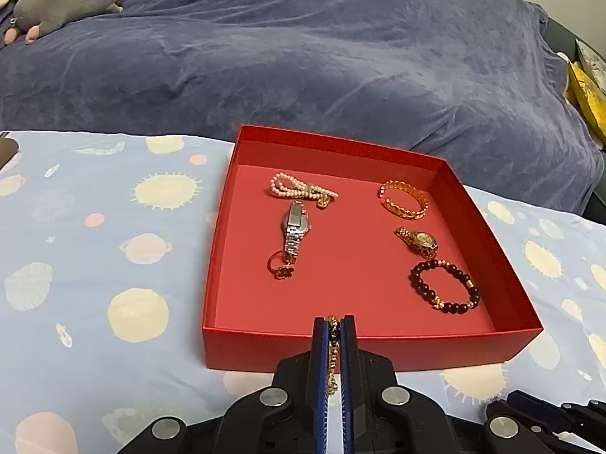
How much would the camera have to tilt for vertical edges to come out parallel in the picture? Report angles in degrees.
approximately 41 deg

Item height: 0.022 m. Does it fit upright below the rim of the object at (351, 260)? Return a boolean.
true

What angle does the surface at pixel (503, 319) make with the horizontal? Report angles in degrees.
approximately 87 deg

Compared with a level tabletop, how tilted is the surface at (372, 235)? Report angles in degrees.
approximately 2 deg

